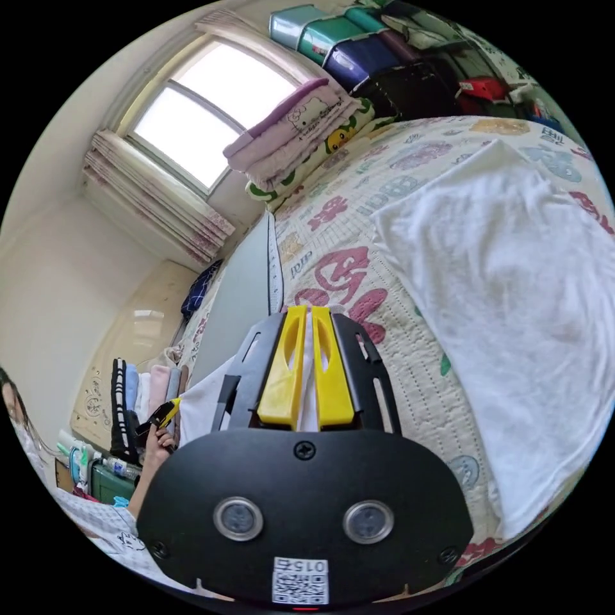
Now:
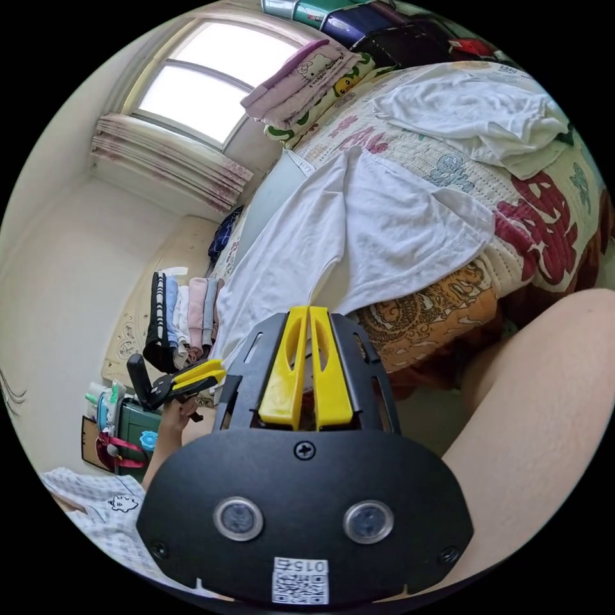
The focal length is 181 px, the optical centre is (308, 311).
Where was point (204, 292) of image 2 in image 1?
[166, 383]
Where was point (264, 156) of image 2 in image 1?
[248, 210]
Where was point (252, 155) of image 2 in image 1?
[235, 207]
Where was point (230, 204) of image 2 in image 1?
[209, 256]
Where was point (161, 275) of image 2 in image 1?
[121, 365]
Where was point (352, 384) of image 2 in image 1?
on the gripper
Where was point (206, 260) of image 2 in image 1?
[179, 316]
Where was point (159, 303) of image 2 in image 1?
[119, 404]
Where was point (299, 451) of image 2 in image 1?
on the gripper
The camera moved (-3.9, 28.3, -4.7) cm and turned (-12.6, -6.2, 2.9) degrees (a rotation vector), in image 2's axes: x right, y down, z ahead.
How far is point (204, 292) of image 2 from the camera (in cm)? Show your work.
Match in image 1: (166, 383)
Lens distortion: too large to triangulate
Depth by eye ~ 73.3 cm
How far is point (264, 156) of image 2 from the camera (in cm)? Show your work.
Match in image 1: (248, 210)
Lens distortion: too large to triangulate
Depth by eye ~ 140.1 cm
